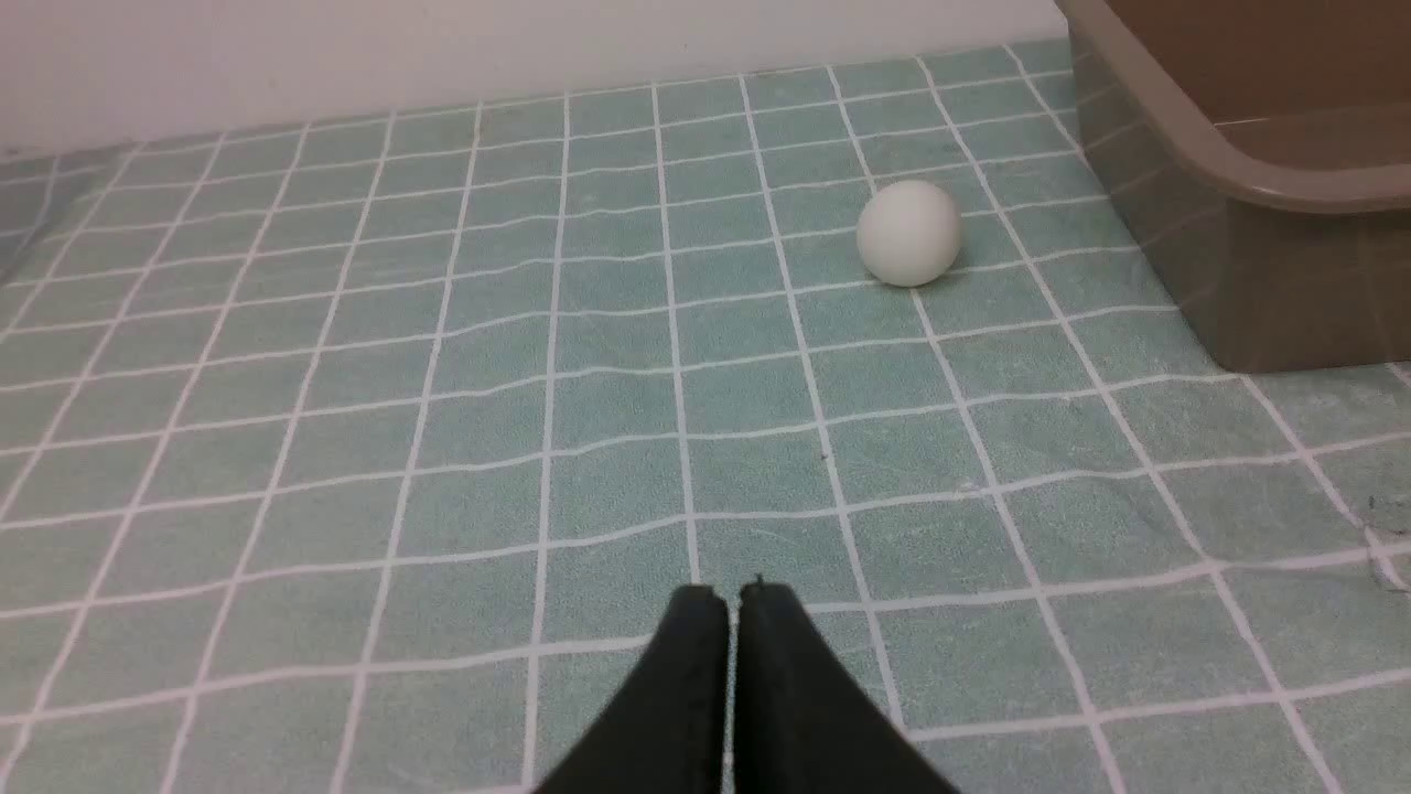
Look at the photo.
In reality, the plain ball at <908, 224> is 39 millimetres wide.
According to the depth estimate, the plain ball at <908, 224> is 371 millimetres from the camera.
